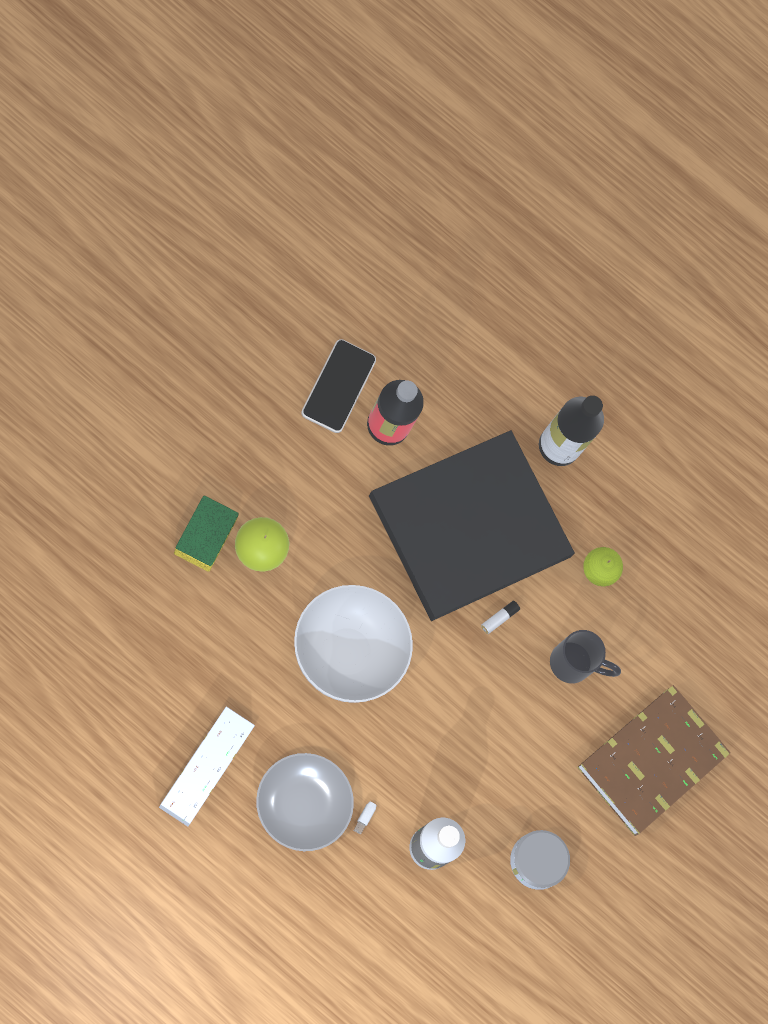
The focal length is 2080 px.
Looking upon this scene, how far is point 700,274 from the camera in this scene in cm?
343.5

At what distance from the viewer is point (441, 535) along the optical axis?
3.20m

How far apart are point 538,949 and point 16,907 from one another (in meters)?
0.77

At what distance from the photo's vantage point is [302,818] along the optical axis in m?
3.07

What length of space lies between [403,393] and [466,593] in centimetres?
32.5

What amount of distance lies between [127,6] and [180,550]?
0.93 metres

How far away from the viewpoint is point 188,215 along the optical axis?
3.31 metres

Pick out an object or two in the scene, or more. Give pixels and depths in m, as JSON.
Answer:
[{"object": "bowl", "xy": [353, 643], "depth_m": 3.159}]

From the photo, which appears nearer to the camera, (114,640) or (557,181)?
(114,640)

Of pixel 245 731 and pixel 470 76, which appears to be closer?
pixel 245 731

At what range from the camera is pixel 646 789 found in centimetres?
315.4

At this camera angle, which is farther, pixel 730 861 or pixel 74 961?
pixel 730 861

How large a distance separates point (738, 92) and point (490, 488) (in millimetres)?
862

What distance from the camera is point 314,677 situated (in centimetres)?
311.4

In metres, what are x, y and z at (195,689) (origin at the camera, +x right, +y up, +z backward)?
(-0.281, -0.264, -3.103)

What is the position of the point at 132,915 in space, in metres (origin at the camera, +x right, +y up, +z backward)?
(-0.362, -0.580, -2.998)

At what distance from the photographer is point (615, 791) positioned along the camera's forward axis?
123.80 inches

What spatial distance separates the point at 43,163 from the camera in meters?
3.29
